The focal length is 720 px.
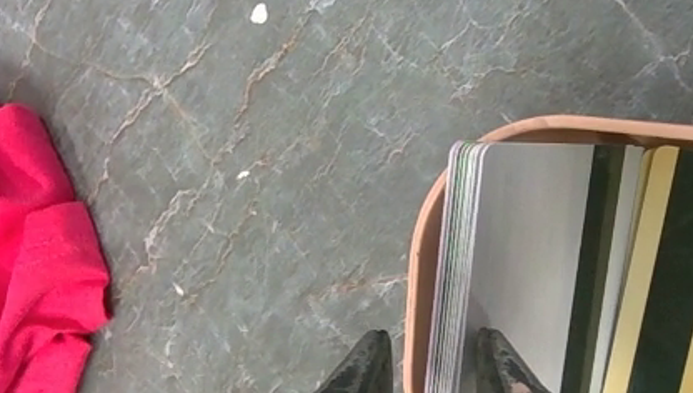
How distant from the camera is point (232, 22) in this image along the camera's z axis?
0.858ft

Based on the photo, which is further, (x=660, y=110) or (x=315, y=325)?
(x=315, y=325)

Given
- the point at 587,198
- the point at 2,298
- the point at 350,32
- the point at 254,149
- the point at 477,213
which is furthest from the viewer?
the point at 2,298

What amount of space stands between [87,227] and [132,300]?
3.5 cm

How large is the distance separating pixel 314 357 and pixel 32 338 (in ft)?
0.447

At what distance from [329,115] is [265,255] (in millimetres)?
57

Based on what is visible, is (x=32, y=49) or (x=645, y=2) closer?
(x=645, y=2)

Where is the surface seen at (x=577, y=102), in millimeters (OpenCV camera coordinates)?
(62, -25, 189)

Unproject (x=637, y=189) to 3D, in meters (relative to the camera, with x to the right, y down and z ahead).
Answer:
(0.069, -0.002, 0.164)

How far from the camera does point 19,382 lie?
331 millimetres

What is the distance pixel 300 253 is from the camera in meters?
0.253

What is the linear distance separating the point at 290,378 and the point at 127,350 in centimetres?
9.0

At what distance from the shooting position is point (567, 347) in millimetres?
166

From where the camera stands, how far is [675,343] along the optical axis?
0.160 metres

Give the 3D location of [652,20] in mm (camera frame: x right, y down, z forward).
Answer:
(77, -44, 176)

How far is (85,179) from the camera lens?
321 mm

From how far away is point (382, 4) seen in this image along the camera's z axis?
0.224 metres

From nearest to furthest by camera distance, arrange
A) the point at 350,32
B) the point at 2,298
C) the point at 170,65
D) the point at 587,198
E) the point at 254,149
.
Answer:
1. the point at 587,198
2. the point at 350,32
3. the point at 254,149
4. the point at 170,65
5. the point at 2,298

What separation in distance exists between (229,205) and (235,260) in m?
0.020

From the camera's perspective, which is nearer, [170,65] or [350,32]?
[350,32]

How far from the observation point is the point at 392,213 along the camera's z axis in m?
0.228

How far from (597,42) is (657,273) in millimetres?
63

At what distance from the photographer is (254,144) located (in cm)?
26.1
